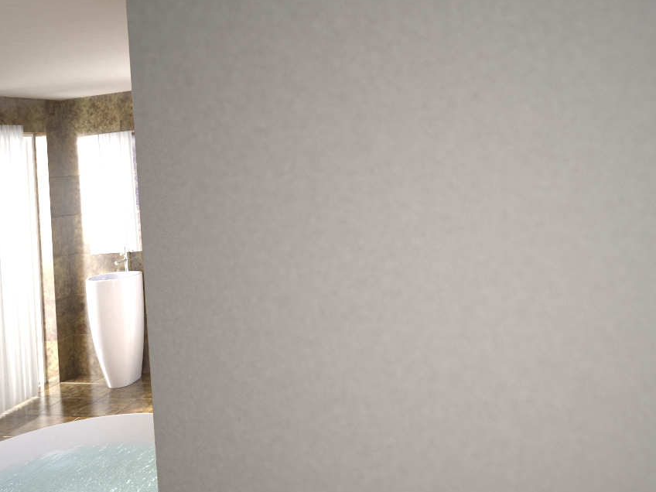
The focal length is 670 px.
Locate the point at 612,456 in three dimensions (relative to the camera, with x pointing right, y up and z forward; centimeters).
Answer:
(55, -40, 140)

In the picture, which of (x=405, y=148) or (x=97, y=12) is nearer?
(x=405, y=148)

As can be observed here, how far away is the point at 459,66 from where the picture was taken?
53.7 inches

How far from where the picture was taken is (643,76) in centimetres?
126

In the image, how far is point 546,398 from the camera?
1.43 meters

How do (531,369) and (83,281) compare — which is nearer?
(531,369)

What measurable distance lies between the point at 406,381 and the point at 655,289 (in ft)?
1.76

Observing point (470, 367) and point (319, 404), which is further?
point (319, 404)

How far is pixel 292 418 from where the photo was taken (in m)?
1.60

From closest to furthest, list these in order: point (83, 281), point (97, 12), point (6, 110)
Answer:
1. point (97, 12)
2. point (6, 110)
3. point (83, 281)

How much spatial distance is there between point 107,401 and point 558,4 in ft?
17.2

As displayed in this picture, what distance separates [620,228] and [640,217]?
0.04m

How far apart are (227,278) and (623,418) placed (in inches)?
34.2

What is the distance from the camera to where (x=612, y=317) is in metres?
1.36

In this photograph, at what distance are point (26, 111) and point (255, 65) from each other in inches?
198

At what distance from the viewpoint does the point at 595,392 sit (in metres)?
1.39

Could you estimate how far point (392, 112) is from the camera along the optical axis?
142 cm

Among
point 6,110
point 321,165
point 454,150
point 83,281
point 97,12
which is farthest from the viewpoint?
point 83,281

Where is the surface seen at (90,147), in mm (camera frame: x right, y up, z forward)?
(-2182, 897, 6149)

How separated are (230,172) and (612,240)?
2.73ft

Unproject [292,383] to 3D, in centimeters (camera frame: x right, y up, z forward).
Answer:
(-8, -29, 159)

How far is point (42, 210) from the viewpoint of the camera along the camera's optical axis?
6.17m

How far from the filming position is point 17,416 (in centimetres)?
560
